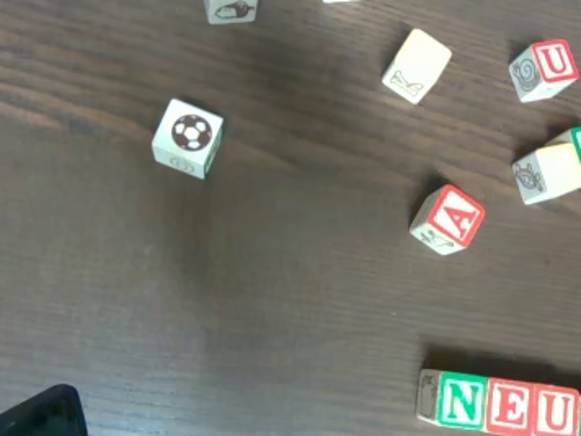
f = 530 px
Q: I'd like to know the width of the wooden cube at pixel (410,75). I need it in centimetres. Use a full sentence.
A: The real-world width of the wooden cube at pixel (410,75) is close to 3.0 centimetres.
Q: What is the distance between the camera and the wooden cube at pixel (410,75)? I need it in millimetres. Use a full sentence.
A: The wooden cube at pixel (410,75) is at a depth of 338 millimetres.
